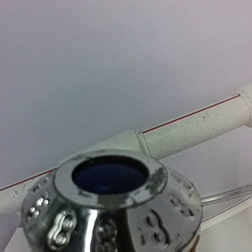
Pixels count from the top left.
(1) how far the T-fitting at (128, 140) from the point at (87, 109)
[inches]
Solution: 15 in
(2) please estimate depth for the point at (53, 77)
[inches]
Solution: I'd say 19 in.
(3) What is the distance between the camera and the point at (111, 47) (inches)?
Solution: It's 18 in away.
